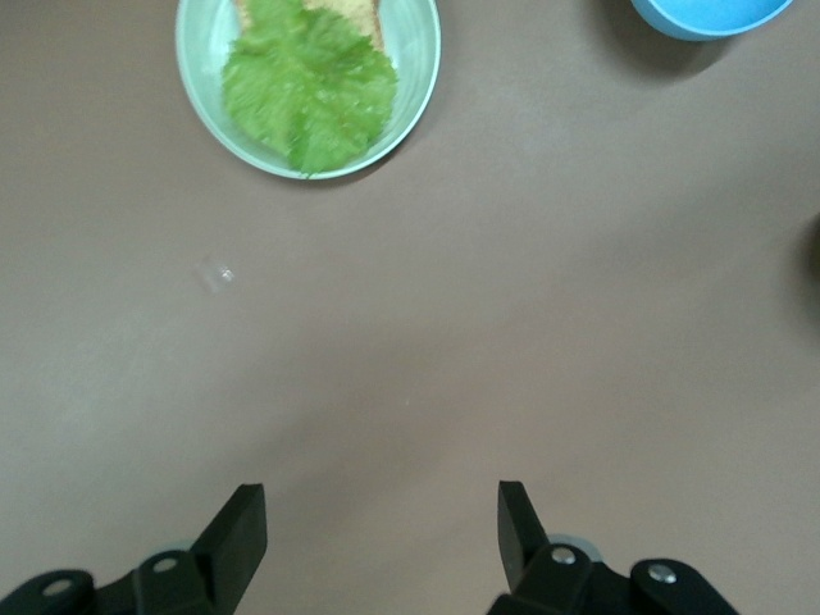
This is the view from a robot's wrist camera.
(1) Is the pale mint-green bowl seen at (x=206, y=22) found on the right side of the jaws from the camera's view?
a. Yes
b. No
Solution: b
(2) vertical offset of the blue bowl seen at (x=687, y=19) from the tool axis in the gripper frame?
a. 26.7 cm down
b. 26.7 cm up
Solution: b
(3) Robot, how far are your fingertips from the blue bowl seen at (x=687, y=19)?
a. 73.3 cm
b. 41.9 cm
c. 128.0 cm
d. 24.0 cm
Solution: b
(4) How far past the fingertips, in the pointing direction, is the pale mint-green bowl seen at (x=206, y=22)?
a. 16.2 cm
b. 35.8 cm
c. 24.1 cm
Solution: c
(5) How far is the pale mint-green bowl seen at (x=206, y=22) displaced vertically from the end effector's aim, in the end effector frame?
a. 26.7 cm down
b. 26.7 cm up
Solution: b
